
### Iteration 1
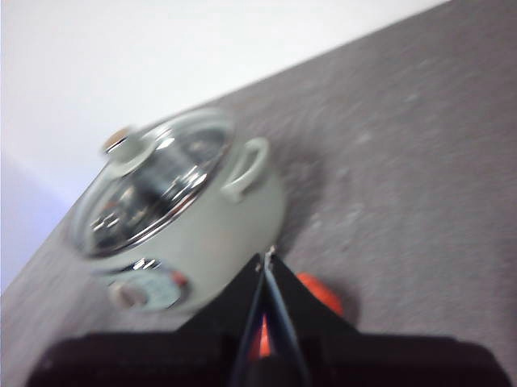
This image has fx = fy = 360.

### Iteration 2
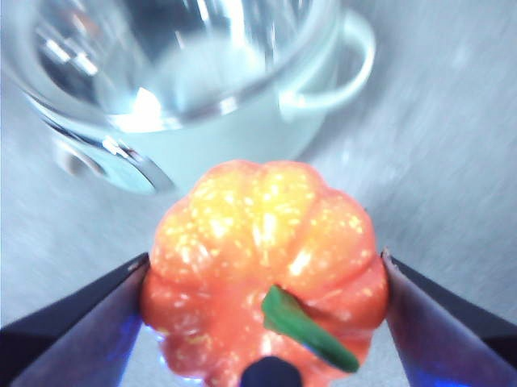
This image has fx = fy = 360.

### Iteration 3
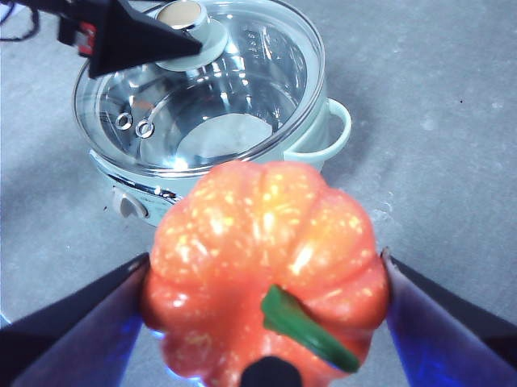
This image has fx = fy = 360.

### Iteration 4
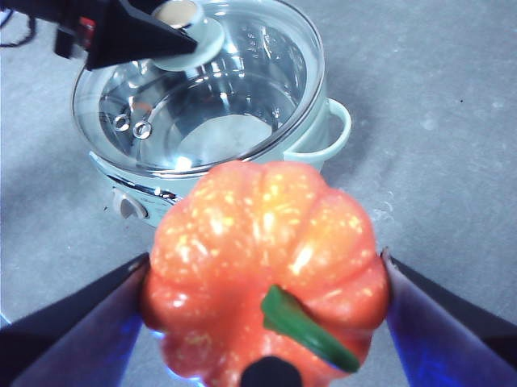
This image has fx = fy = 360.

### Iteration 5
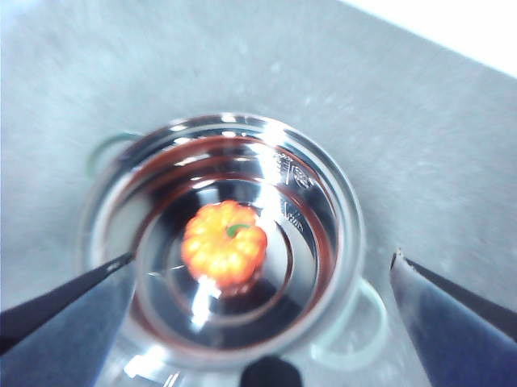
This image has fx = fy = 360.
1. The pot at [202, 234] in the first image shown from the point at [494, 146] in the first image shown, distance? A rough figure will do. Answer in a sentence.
They're about 31 cm apart.
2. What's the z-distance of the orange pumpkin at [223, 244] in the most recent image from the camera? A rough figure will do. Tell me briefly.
Close to 32 cm.
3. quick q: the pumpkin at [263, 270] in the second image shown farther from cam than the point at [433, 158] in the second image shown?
no
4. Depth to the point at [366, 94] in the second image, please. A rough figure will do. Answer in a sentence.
The point at [366, 94] in the second image sits about 36 cm away.
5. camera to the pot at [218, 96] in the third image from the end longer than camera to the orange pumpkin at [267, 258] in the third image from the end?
yes
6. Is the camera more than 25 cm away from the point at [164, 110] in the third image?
yes
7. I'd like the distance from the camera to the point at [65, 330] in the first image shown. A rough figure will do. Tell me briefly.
56 cm.
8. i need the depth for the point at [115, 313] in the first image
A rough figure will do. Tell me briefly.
52 cm.
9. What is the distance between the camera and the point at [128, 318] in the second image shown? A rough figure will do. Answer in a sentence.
I'd say 11 cm.
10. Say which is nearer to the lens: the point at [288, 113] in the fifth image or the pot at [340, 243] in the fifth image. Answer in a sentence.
The pot at [340, 243] in the fifth image is closer.
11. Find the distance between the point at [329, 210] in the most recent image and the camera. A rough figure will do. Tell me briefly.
Estimated at 33 cm.
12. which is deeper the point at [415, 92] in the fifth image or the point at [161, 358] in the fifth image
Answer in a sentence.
It would be the point at [415, 92] in the fifth image.
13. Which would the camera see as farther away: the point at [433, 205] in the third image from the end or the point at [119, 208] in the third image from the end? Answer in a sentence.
The point at [433, 205] in the third image from the end is farther.
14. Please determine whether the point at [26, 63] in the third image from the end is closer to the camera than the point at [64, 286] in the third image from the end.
no
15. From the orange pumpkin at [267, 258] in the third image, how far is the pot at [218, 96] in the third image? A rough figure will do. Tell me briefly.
Best guess: 41 cm.
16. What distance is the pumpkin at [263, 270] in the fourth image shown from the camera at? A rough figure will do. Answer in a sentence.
The depth is 9 cm.
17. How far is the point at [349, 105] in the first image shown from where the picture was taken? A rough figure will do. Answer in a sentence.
It's about 57 cm away.
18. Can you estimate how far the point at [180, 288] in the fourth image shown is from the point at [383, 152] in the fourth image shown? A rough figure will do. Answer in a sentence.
It comes to 39 cm.
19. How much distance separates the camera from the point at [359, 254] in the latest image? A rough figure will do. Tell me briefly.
Approximately 29 cm.
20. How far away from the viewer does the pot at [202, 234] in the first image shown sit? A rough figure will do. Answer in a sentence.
The pot at [202, 234] in the first image shown sits about 35 cm away.
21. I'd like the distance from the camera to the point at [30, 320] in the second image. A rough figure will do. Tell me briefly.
Roughly 8 cm.
